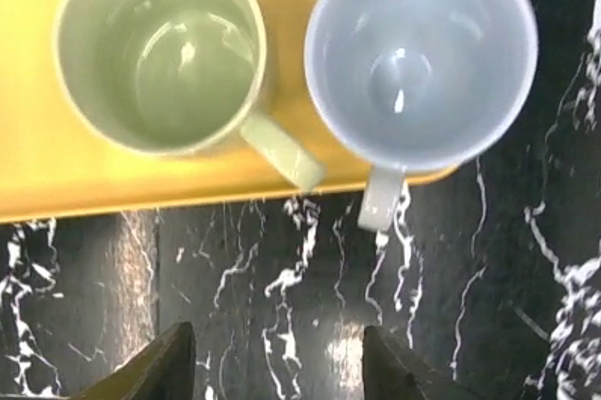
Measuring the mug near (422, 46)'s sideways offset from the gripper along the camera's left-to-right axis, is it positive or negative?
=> Positive.
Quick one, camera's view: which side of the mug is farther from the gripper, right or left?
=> Right.
